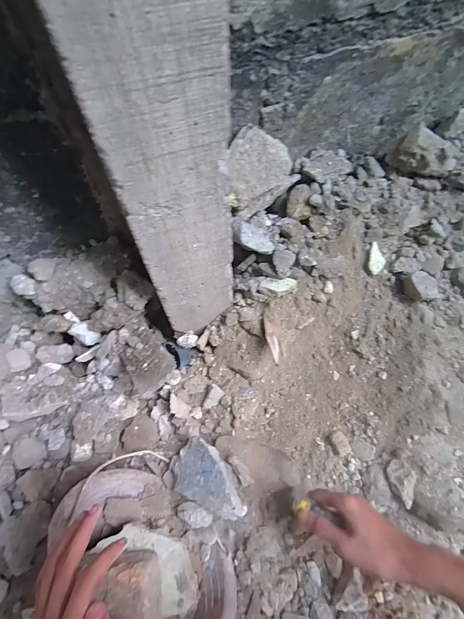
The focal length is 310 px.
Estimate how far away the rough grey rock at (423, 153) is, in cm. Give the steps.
Edges: (399, 140), (449, 173)
True size ≈ 10.3 cm
Apparent size = √((449 - 399)² + (173 - 140)²) = 60 px
Distance = focal length · true size / apparent size = 310 · 10.3 / 60 = 53.2 cm
